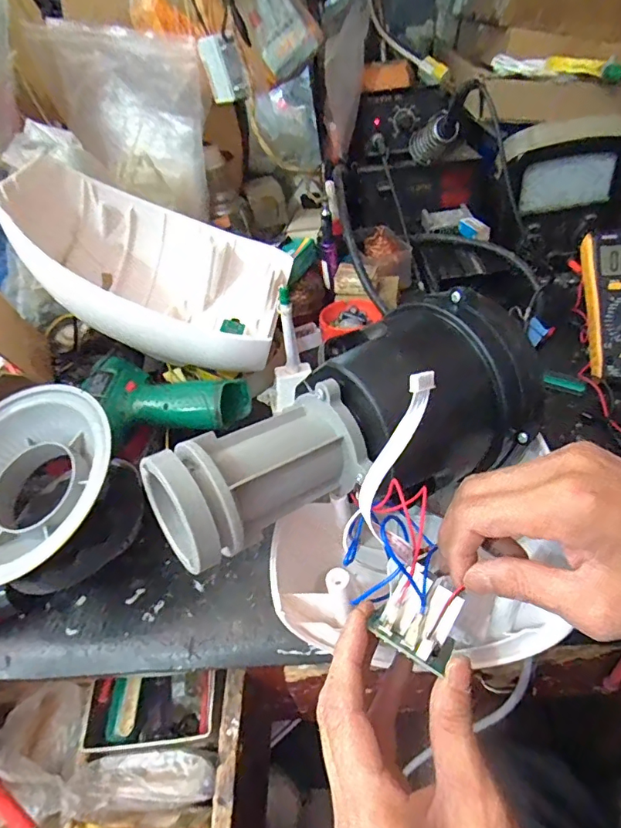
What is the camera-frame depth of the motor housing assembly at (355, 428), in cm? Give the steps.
Edges: (149, 503), (534, 352)
Real size parallel to the image plane ≈ 25.8 cm
Size in pixels = √((534 − 149)² + (503 − 352)²) = 414 px
Focal length ≈ 480 px
Distance from the camera = focal length × real size ÷ size in pixels = 480 × 25.8 ÷ 414 = 29.9 cm
